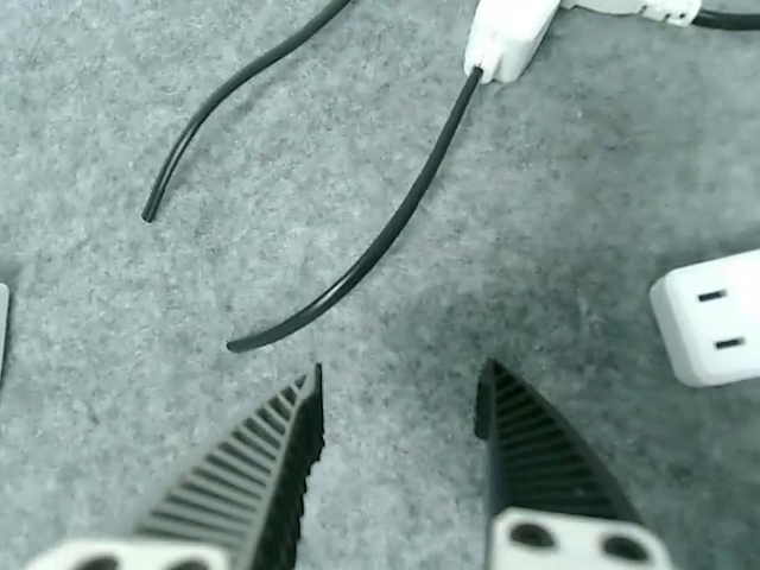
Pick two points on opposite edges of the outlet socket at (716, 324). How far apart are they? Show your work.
Physical size ≈ 3.0 cm
Edge pixels: (702, 263), (730, 382)
Size in the image = √((730 - 702)² + (382 - 263)²) = 122 px
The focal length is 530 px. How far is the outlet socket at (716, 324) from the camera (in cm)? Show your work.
Depth = focal length × physical size / size in the image = 530 × 3.0 / 122 = 13.0 cm
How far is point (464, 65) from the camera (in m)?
0.170
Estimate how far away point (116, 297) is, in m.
0.192
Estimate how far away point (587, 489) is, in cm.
8.5
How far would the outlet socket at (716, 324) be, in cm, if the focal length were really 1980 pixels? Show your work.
Depth = focal length × physical size / size in the image = 1980 × 3.0 / 122 = 48.7 cm
